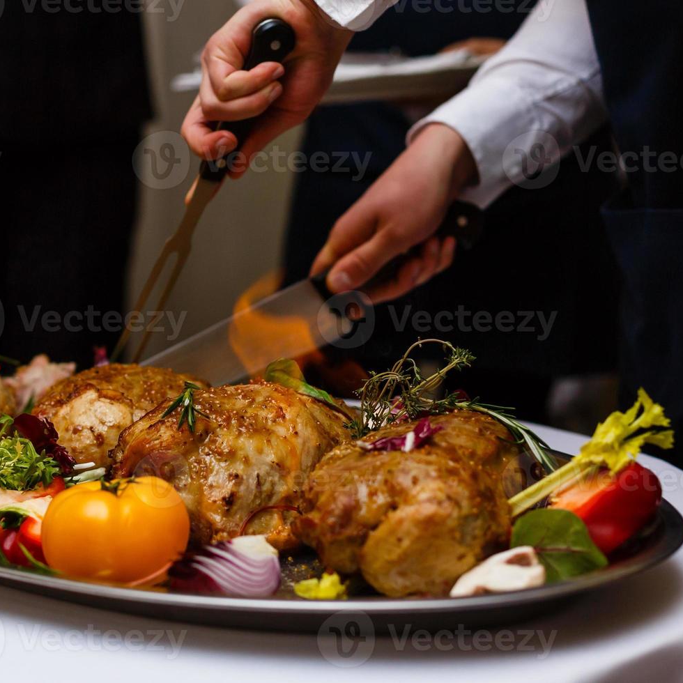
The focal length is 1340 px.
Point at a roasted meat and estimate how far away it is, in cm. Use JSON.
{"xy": [235, 458], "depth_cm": 90.2}
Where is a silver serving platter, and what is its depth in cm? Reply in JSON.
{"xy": [285, 599], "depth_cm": 77.1}
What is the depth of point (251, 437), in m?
0.909
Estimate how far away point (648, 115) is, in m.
1.114
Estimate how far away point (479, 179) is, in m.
1.347
